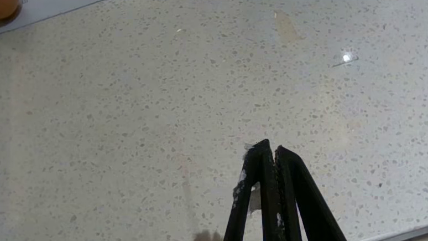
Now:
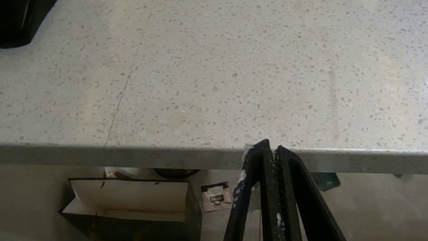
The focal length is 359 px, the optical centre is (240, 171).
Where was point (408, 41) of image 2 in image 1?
[264, 118]
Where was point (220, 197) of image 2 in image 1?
out of view
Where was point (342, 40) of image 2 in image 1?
[191, 135]
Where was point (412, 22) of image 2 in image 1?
[265, 92]
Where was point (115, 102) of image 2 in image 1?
out of view
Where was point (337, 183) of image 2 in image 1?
hidden
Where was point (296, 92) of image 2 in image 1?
[150, 219]
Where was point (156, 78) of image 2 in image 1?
out of view
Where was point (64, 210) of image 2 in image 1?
out of view
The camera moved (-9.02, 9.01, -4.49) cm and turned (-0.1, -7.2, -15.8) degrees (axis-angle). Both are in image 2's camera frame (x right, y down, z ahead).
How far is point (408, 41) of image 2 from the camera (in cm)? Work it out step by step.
Match in image 1: (264, 118)
Lens distortion: small
With the camera's turn undone = (264, 118) rotated by (0.1, 7.2, 15.8) degrees = (323, 131)
Disparity in y = 131 − 41 = 90 px
Pixels from centre = 131 − 171 = -40 px
Depth = (focal length × move down − pixels from centre × move ahead) / disparity = (359 × 9.01 − (-40) × (-4.49)) / 90 = (3234.59 − 179.6) / 90 = 3054.99 / 90 = 33.9 cm
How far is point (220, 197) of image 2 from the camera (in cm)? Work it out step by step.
Match in image 1: out of view, so can't triangulate
Estimated depth ≈ 113.3 cm
